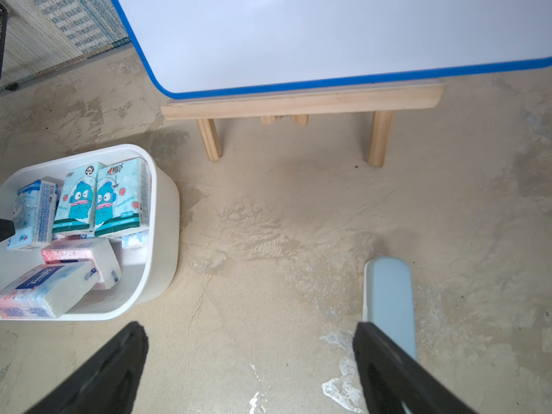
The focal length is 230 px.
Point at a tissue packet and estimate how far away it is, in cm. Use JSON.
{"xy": [125, 178], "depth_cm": 25.1}
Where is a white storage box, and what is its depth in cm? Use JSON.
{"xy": [148, 272], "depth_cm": 21.6}
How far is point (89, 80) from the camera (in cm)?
40.9
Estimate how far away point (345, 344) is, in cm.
20.9
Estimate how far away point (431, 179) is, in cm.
22.2
